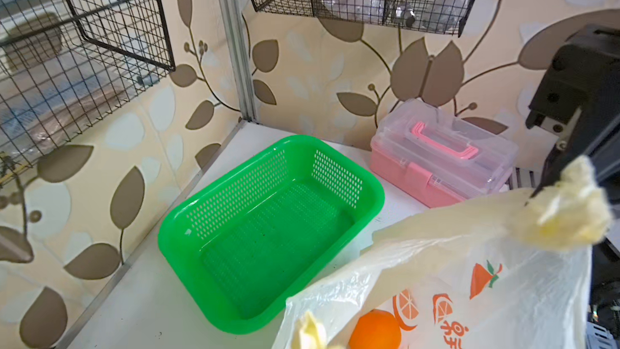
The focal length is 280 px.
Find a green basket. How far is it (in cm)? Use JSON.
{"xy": [245, 185], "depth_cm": 58.9}
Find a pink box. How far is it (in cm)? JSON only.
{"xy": [442, 160], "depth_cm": 55.0}
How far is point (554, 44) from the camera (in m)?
0.51
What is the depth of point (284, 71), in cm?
75.5
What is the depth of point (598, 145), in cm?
14.4
